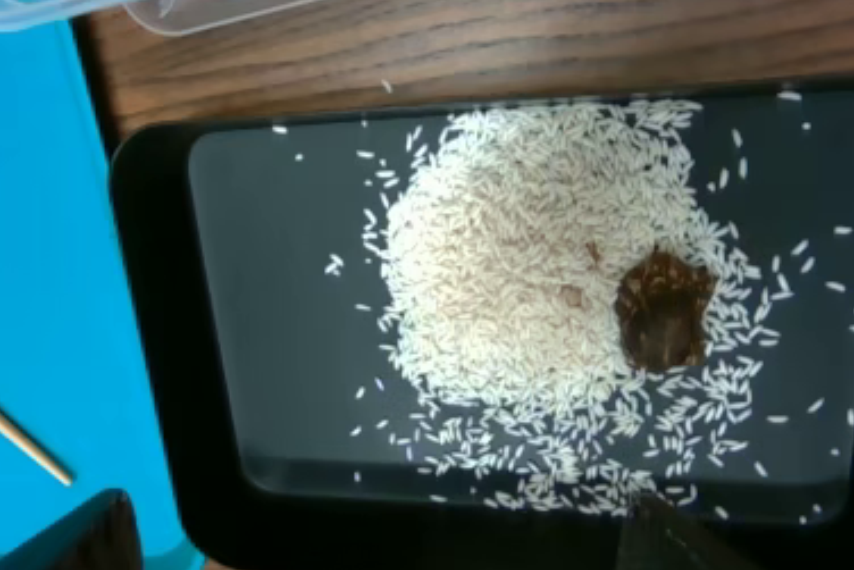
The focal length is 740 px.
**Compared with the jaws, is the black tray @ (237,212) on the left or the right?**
Left.

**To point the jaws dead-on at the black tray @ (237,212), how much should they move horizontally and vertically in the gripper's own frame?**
Left 5.6 cm, then down 3.3 cm.

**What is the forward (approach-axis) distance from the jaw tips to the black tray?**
20.3 cm.

